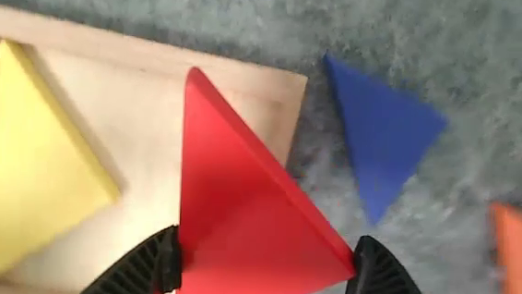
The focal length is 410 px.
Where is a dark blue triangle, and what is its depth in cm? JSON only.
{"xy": [385, 135], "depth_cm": 14.9}
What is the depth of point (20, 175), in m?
0.16
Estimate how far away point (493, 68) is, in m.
0.15
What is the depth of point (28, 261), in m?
0.18
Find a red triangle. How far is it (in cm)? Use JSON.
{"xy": [241, 241], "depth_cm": 10.8}
